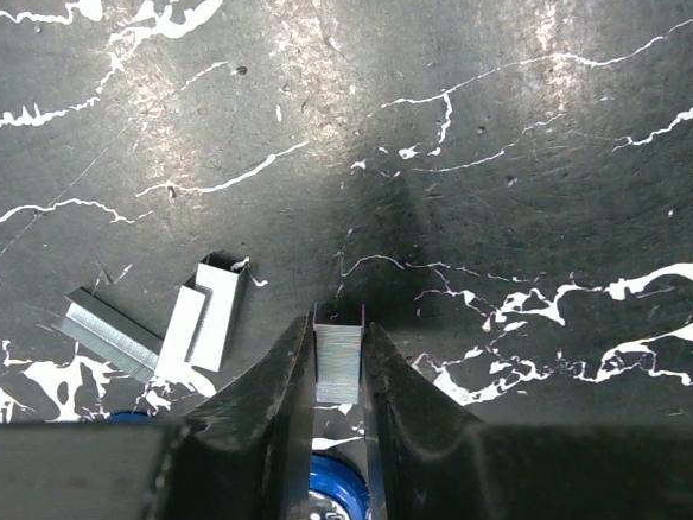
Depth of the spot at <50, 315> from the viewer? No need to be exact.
About 17 centimetres from the camera.
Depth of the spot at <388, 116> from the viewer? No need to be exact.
About 14 centimetres from the camera.
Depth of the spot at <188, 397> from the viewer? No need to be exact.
About 17 centimetres from the camera.
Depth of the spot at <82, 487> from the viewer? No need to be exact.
About 3 centimetres from the camera.
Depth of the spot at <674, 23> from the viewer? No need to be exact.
About 12 centimetres from the camera.
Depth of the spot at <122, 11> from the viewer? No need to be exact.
About 14 centimetres from the camera.
